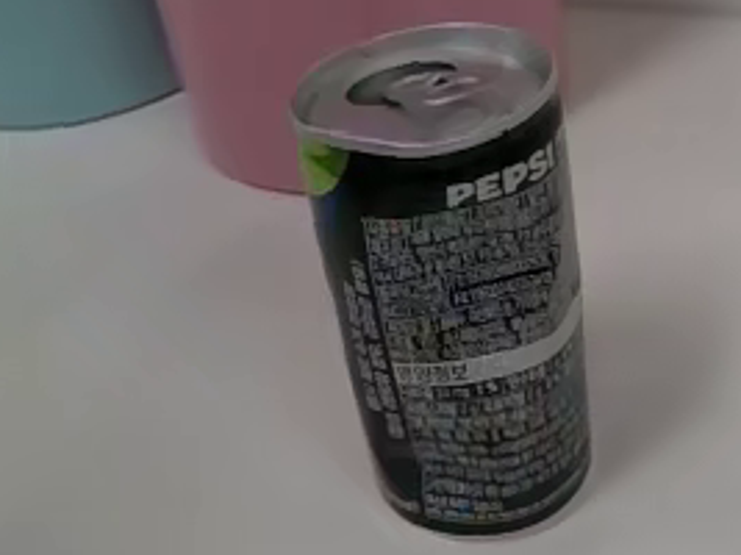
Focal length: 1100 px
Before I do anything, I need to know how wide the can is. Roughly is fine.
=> 48 millimeters.
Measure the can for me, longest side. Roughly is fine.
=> 110 millimeters.
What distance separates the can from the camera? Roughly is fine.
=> 199 millimeters.
